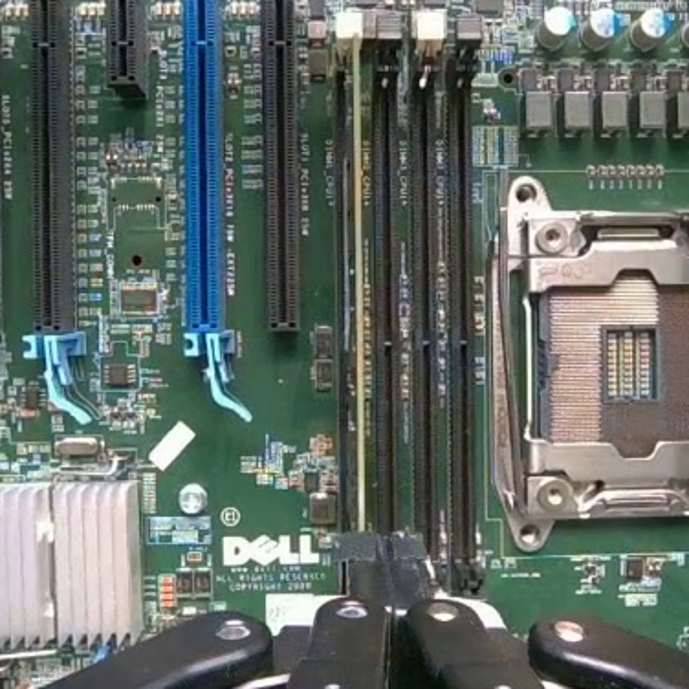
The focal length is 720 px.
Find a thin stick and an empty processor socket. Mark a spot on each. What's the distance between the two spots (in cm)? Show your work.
Thin stick: pixel (358, 277), depth ≈ 17.8 cm
Empty processor socket: pixel (629, 360), depth ≈ 19.8 cm
Difference in the image plane ≈ 7.8 cm
Depth difference = 19.8 − 17.8 = 2.0 cm
Straight-line distance = √(difference in the image plane² + depth difference²) = √(7.8² + 2.0²) = 8.1 cm
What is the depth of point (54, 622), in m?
0.190
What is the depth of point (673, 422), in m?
0.198
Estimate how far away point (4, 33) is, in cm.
19.6
